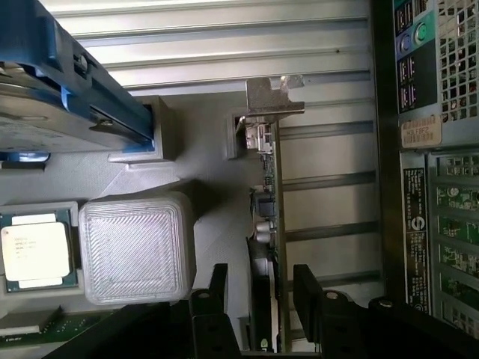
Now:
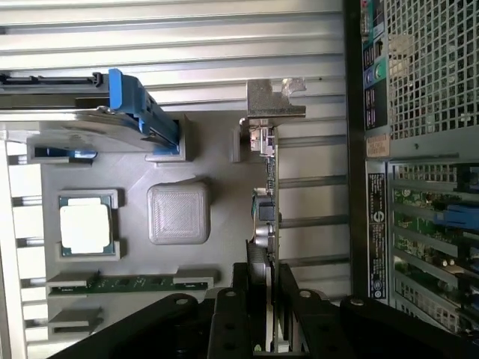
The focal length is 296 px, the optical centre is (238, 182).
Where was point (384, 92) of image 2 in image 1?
[430, 59]
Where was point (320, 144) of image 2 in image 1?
[340, 134]
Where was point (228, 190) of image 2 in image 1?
[224, 196]
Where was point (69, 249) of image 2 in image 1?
[16, 283]
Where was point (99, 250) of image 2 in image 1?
[57, 281]
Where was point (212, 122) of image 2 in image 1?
[201, 108]
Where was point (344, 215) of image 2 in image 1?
[373, 221]
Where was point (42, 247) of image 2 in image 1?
out of view
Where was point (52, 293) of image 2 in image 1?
out of view
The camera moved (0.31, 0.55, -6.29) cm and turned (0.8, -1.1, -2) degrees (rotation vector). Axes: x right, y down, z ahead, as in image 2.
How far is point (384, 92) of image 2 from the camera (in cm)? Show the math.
In image 1: (430, 59)
Lens distortion: small
With the camera's turn undone = (430, 59) rotated by (-0.8, 1.1, 2) degrees = (441, 69)
Parallax in x = 441 - 384 = 57 px
Pixels from centre = 441 - 238 = 203 px
Depth = (focal length * move right - pixels from centre * move ahead) / parallax = (296 * 0.31 - 203 * (-6.29)) / 57 = (91.76 - (-1276.87)) / 57 = 1368.63 / 57 = 24.0 cm
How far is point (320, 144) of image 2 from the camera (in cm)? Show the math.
In image 1: (340, 134)
Lens distortion: small
With the camera's turn undone = (340, 134) rotated by (-0.8, 1.1, 2) degrees = (348, 142)
Parallax in x = 348 - 320 = 28 px
Pixels from centre = 348 - 238 = 110 px
Depth = (focal length * move right - pixels from centre * move ahead) / parallax = (296 * 0.31 - 110 * (-6.29)) / 28 = (91.76 - (-691.9)) / 28 = 783.66 / 28 = 28.0 cm
